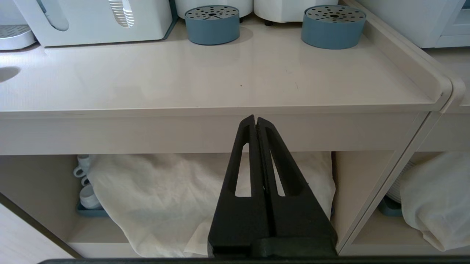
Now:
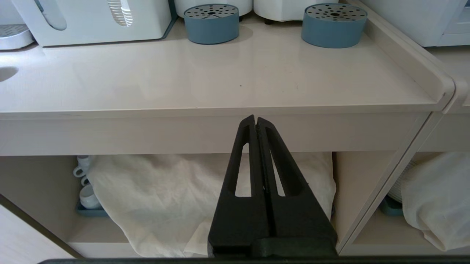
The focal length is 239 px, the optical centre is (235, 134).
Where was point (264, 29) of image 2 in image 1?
[265, 30]
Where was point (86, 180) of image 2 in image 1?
[86, 180]
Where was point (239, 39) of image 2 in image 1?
[240, 40]
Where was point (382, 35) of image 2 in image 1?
[381, 36]
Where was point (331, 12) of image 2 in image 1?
[330, 14]
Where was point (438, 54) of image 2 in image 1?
[436, 55]
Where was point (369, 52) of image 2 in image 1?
[368, 54]
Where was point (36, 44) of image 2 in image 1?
[38, 44]
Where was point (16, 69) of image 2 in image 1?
[18, 69]
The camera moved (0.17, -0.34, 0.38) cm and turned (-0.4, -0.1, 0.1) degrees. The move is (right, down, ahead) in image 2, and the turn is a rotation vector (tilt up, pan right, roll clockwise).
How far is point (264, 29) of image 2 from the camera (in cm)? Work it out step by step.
In image 1: (265, 30)
Lens distortion: small
Corrected for the turn = (265, 30) rotated by (0.4, 0.1, -0.1) degrees = (265, 28)
Shift in x = 265 - 264 = 1 px, too small to triangulate
Depth by eye: about 54.9 cm
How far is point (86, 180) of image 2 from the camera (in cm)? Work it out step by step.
In image 1: (86, 180)
Lens distortion: small
Corrected for the turn = (86, 180) rotated by (0.4, 0.1, -0.1) degrees = (87, 178)
Shift in y = 178 - 180 = -2 px, too small to triangulate
Depth by eye: about 75.8 cm
